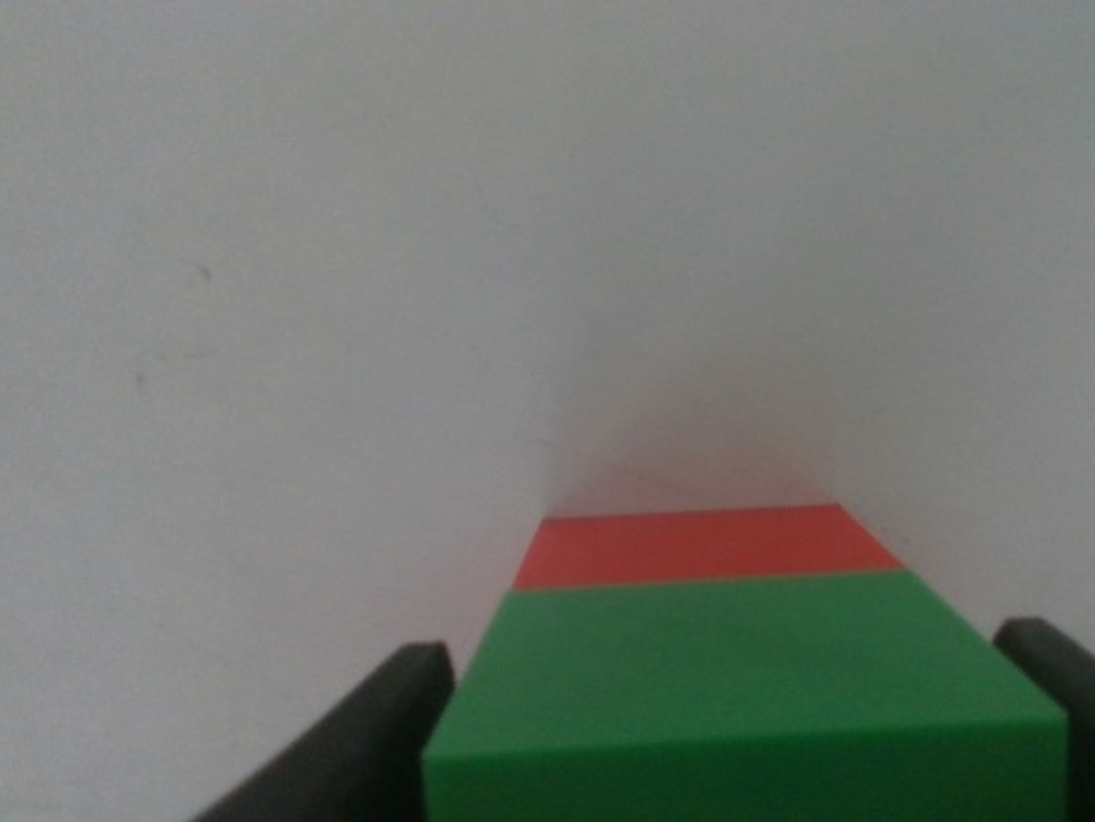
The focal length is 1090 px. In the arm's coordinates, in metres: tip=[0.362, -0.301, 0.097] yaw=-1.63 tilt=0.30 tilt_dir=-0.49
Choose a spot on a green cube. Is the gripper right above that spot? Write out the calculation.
Green cube: at (740, 724)
Where the gripper would land: (739, 720)
Error right in the image ~ -0.004 m
Error up in the image ~ 0.011 m
Image right, in the arm's axes = (cos(yaw), sin(yaw)) = (cos(-1.63), sin(-1.63)) = (-0.059, -0.998)
Image up, in the arm's axes = (-sin(yaw), cos(yaw)) = (0.998, -0.059)
Move = error right * image right + error up * image up = -0.004 * (-0.059, -0.998) + 0.011 * (0.998, -0.059) = (0.011, 0.003) m
New position = tip + move = (0.362, -0.301) + (0.011, 0.003) = (0.373, -0.298) m
Length of the move = sqrt(0.011**2 + 0.003**2) = 0.011 m
Lined up (within 0.02 m)? 0.011 < 0.02, so yes
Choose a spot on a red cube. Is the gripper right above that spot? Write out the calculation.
Red cube: at (704, 545)
Where the gripper would land: (739, 720)
Error right in the image ~ 0.001 m
Error up in the image ~ 0.012 m
Image right, in the arm's axes = (cos(yaw), sin(yaw)) = (cos(-1.63), sin(-1.63)) = (-0.059, -0.998)
Image up, in the arm's axes = (-sin(yaw), cos(yaw)) = (0.998, -0.059)
Move = error right * image right + error up * image up = 0.001 * (-0.059, -0.998) + 0.012 * (0.998, -0.059) = (0.012, -0.002) m
New position = tip + move = (0.362, -0.301) + (0.012, -0.002) = (0.374, -0.303) m
Length of the move = sqrt(0.012**2 + (-0.002)**2) = 0.012 m
Lined up (within 0.02 m)? 0.012 < 0.02, so yes
